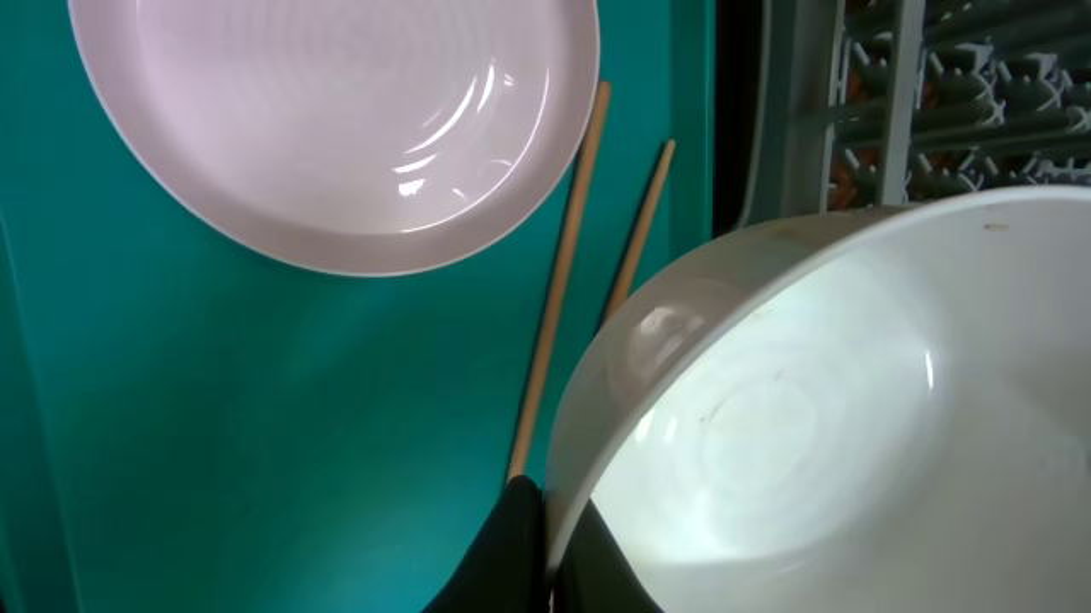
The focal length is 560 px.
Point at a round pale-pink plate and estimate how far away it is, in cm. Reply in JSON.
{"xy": [324, 118], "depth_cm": 22.2}
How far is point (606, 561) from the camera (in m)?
0.065
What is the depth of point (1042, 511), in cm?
11.3
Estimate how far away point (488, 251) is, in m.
0.254
